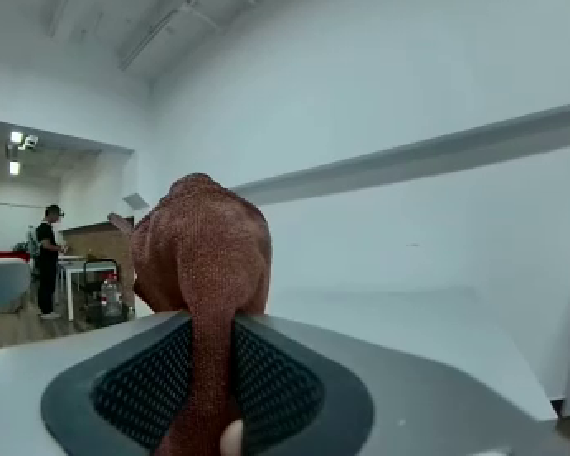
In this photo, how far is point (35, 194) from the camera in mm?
3606

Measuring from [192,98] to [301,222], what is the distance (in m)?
1.472

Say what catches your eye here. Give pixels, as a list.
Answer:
- cloth (200, 255)

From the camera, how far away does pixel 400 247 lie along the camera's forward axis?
51.51 inches

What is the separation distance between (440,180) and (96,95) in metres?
2.830

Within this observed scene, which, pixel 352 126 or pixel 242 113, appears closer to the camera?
pixel 352 126

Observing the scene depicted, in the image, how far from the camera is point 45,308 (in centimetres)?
215.8

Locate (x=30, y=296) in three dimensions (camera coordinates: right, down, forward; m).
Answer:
(-4.031, 1.337, 2.747)

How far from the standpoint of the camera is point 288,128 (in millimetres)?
1457

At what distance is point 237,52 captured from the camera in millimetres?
1645

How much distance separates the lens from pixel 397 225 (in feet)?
4.311

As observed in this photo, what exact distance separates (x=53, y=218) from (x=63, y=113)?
1826mm

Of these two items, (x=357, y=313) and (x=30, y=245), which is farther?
(x=30, y=245)

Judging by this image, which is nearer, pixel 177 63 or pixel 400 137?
pixel 400 137

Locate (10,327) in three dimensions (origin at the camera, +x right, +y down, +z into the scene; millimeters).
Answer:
(-2860, 1273, 1646)

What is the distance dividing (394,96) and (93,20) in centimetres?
264.0

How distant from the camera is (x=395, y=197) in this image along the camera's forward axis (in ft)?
4.309

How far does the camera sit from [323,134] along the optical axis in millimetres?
1354
